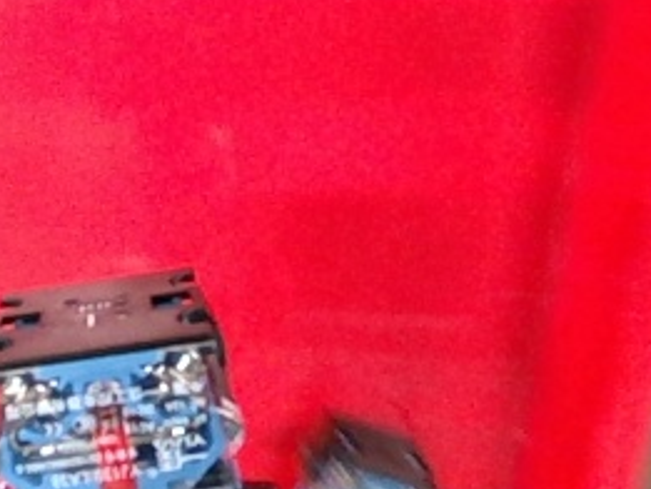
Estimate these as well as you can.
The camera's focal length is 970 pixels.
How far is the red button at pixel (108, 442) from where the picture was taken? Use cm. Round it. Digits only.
14

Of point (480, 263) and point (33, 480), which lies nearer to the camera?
point (33, 480)

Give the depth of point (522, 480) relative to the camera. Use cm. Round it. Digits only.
31

